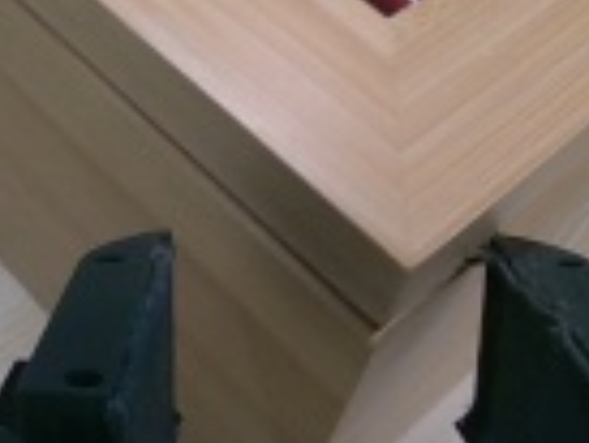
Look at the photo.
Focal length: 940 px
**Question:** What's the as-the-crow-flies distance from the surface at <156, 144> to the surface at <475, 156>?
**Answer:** 3.1 cm

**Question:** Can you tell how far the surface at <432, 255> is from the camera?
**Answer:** 8.2 cm

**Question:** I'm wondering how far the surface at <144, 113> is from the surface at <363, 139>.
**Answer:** 2.3 cm

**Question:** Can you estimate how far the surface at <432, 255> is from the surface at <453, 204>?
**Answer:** 0.5 cm

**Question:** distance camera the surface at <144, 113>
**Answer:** 9.9 cm

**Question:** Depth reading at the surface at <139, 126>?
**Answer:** 9.5 cm

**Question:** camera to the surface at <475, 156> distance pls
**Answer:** 9.1 cm

